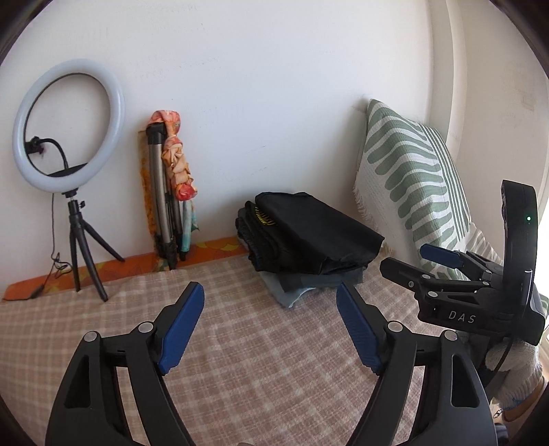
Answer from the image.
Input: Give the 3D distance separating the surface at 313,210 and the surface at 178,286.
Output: 33.5 cm
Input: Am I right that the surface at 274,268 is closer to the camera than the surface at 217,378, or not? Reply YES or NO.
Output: NO
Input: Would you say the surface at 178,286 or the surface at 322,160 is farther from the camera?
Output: The surface at 322,160
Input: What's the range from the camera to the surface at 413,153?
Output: 47.1 cm
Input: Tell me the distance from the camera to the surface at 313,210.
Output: 47.1 cm
